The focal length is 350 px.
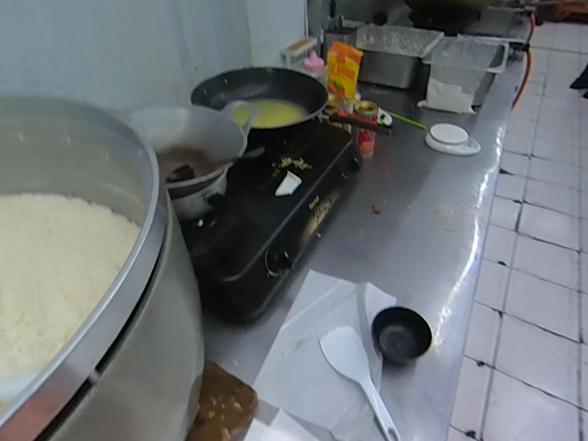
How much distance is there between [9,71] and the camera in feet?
2.120

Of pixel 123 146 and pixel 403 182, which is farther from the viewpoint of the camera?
pixel 403 182

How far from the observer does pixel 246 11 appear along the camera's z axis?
3.184 feet

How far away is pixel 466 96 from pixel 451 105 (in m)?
0.056

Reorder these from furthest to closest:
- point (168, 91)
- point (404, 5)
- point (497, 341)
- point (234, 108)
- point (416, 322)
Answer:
point (404, 5), point (497, 341), point (168, 91), point (234, 108), point (416, 322)

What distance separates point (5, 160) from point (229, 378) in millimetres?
433

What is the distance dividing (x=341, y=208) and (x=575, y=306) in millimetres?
1466

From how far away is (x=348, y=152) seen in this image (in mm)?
898

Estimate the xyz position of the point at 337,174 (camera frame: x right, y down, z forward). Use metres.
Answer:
(0.108, -0.113, 0.869)

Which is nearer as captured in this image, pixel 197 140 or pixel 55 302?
pixel 55 302

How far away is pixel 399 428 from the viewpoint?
513 millimetres

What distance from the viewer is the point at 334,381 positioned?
0.568 metres

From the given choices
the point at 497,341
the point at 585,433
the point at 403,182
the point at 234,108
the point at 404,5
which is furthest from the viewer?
the point at 404,5

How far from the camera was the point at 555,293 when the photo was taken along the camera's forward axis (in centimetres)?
169.7

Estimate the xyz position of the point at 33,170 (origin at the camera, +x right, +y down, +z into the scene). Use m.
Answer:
(-0.336, -0.064, 0.456)

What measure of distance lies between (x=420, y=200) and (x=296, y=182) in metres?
0.327

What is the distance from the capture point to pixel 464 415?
131.2 centimetres

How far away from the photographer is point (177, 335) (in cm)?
38.1

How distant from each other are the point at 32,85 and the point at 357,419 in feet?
2.740

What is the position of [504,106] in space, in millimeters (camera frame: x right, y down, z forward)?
(829, -449, 1390)

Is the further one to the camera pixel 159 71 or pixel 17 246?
pixel 159 71

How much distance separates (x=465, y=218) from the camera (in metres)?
0.830

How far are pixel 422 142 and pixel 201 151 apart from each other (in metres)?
0.711
